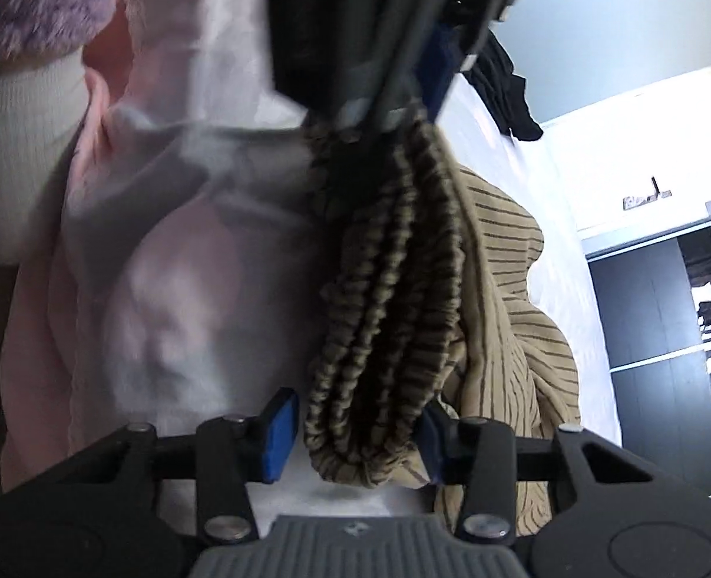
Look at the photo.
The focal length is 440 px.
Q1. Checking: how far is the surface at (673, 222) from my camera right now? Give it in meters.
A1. 2.08 metres

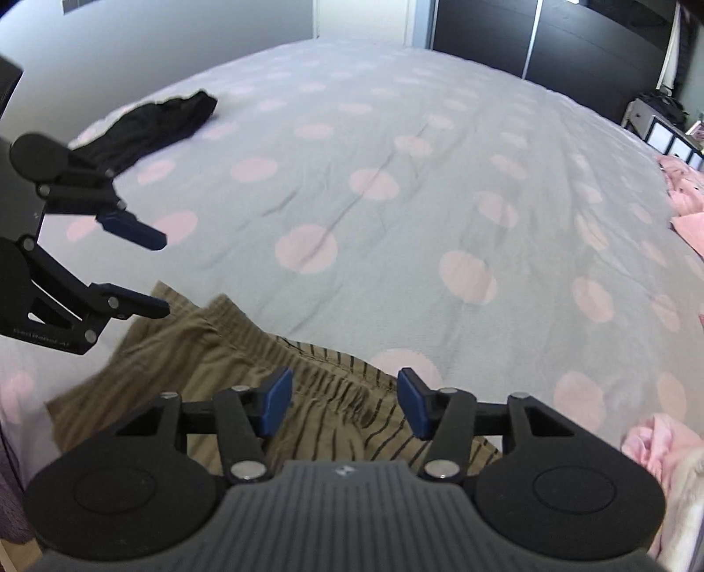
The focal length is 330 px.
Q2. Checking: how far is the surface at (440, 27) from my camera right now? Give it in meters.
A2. 1.64 metres

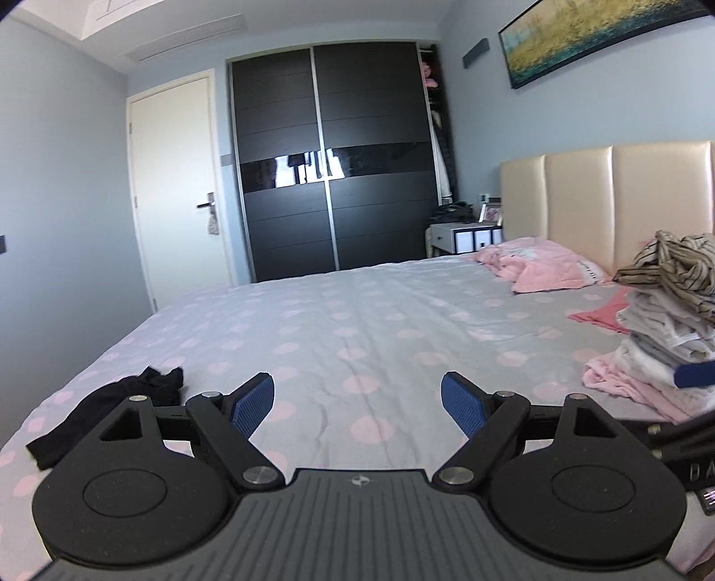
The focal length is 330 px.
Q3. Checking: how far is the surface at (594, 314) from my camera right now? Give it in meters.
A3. 0.76 metres

